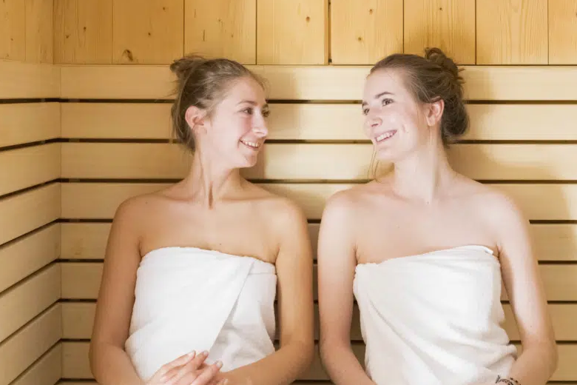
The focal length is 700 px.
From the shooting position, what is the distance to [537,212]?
2.28 m

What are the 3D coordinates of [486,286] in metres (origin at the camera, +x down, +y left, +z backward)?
(0.25, -0.53, -1.89)

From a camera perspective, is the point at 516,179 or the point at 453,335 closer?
the point at 453,335

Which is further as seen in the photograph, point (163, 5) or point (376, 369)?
point (163, 5)

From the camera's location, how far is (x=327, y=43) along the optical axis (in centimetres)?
227

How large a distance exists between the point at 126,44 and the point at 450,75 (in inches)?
41.0

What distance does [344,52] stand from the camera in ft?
7.45

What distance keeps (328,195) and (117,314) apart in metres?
0.76

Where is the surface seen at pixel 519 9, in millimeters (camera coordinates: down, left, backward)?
(-596, -753, -2274)

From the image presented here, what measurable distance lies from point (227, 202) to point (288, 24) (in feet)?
2.05

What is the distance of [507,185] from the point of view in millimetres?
2283

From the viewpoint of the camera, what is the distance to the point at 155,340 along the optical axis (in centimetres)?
189

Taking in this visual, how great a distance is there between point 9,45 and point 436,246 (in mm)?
1303

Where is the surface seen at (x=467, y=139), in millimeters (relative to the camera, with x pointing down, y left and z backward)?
(-172, -582, -2272)

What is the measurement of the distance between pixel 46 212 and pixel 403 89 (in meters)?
1.15

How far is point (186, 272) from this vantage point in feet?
6.41

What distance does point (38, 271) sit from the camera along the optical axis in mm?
2139

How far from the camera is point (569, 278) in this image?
2285 mm

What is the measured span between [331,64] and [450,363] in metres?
1.01

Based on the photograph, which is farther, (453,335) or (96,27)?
(96,27)

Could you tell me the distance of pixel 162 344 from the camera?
1888 millimetres
